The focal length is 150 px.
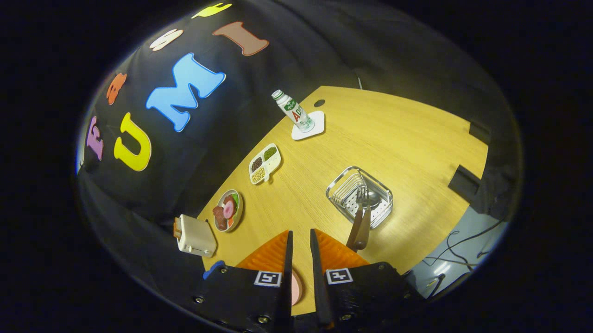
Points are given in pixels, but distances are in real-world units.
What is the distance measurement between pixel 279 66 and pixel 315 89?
296 millimetres

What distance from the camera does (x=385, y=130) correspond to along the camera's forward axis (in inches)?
14.88

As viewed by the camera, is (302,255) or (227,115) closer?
(302,255)

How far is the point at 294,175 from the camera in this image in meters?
0.46

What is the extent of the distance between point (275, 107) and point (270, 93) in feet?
0.32

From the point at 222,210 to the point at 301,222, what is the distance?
0.38 m

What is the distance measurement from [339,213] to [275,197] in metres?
0.21

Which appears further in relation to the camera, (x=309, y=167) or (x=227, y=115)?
(x=227, y=115)

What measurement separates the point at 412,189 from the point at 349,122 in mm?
340

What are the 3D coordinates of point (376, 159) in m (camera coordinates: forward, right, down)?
(0.344, 0.188, -0.036)

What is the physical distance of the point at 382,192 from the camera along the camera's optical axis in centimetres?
27.0

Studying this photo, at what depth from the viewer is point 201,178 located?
677 millimetres

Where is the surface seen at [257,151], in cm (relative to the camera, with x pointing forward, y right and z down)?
(70.6, -20.9, -11.4)

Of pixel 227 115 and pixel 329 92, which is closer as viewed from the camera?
pixel 227 115

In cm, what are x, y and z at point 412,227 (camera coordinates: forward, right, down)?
(20.9, 20.6, 11.7)

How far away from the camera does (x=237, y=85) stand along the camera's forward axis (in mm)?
563

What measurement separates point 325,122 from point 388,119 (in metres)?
0.24

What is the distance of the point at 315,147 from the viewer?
19.36 inches

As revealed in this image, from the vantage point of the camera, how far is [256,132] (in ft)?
2.40

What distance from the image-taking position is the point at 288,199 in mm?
417

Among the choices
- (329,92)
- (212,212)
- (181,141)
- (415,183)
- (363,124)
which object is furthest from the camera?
(329,92)

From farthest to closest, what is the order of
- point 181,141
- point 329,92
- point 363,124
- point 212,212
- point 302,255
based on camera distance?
point 329,92 > point 212,212 > point 181,141 > point 363,124 > point 302,255

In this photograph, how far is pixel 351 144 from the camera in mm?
420
